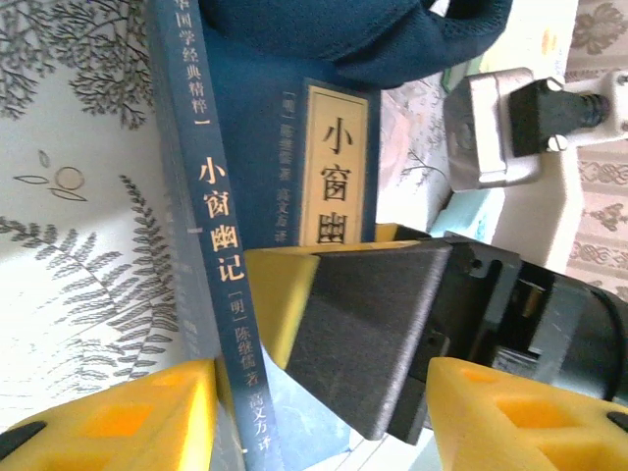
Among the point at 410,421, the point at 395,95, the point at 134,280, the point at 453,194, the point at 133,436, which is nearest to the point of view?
the point at 133,436

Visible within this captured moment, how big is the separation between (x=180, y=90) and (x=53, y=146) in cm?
6.2

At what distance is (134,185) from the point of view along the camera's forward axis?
0.132 meters

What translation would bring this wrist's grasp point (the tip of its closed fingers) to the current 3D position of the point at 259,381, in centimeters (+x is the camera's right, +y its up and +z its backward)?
(-1.5, 0.2, 0.9)

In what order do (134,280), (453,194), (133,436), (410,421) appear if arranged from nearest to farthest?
(133,436), (410,421), (134,280), (453,194)

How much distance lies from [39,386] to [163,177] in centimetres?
8.0

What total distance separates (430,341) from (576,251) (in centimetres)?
69.1

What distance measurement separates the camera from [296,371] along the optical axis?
0.110 metres

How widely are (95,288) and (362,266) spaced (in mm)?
92

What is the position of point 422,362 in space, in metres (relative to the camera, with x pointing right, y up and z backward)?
(0.030, -0.036, -0.109)

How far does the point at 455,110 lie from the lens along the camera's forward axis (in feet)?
0.471

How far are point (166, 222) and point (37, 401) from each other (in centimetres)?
7.2

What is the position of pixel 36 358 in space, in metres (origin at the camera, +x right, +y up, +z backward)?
(-0.090, -0.039, -0.121)

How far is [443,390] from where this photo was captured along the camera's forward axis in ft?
0.268

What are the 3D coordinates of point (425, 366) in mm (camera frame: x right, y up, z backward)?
(31, -37, -109)

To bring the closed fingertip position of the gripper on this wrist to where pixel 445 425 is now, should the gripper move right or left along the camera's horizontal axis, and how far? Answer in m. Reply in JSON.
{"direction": "right", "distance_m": 0.025}

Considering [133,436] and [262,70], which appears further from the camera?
[262,70]

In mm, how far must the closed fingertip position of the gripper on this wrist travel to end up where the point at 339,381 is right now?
17

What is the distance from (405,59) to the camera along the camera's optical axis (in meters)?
0.145

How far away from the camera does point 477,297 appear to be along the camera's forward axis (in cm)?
11.0

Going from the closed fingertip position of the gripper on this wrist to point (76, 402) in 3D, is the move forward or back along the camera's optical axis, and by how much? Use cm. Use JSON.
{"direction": "back", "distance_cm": 2.3}

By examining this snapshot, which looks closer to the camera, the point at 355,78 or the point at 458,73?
the point at 355,78

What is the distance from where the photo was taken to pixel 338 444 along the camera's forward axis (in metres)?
0.177

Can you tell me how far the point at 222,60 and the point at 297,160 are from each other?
0.044 metres

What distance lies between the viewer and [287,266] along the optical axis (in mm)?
111

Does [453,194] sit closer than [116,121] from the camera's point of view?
No

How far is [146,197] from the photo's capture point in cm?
13.6
